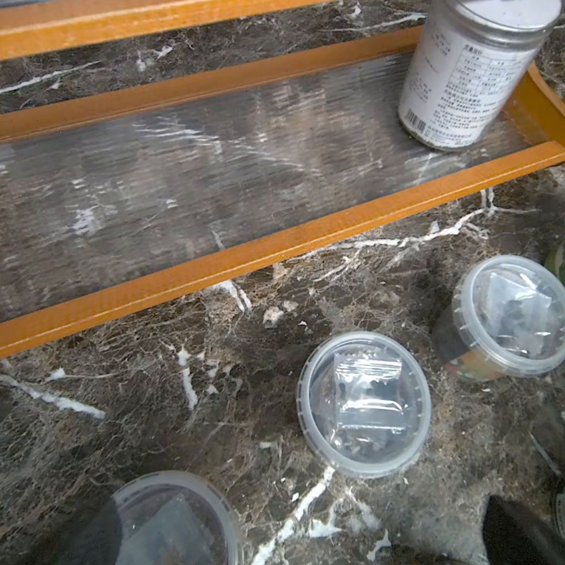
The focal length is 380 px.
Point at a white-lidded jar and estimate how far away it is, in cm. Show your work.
Position in the image: (490, 20)
Edge pixels: (425, 23), (519, 80)
Size in pixels = sqrt((519 - 425)^2 + (80 - 23)^2) = 110 px
Real size: about 7.5 cm
Distance from the camera = focal length * real size / size in pixels = 380 * 7.5 / 110 = 25.9 cm
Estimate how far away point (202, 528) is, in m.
0.166
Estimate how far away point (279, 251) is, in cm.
27.8
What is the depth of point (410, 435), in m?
0.189
